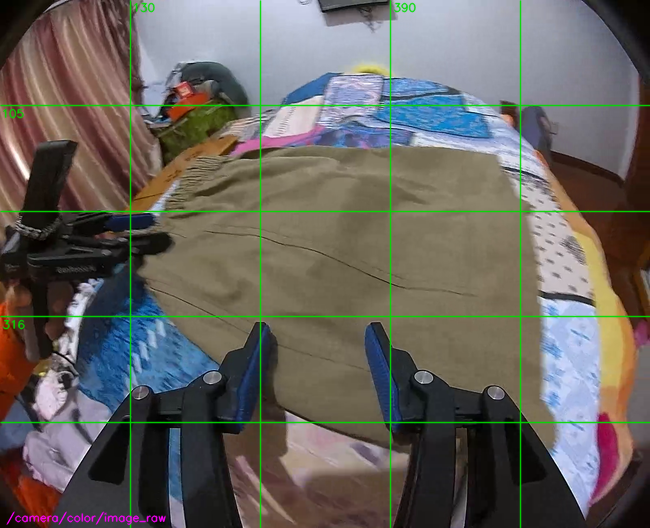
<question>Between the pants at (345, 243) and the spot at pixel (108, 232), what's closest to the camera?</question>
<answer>pants at (345, 243)</answer>
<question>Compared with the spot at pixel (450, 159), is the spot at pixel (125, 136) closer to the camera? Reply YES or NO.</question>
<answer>NO</answer>
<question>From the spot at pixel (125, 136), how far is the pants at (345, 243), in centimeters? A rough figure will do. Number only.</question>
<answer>193</answer>
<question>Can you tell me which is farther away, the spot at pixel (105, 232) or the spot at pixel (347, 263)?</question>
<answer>spot at pixel (105, 232)</answer>
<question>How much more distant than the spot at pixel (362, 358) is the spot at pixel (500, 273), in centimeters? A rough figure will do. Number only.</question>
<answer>3</answer>
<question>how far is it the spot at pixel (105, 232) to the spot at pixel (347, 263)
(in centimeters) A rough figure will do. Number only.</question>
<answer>24</answer>
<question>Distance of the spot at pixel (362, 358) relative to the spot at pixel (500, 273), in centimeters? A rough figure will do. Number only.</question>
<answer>12</answer>
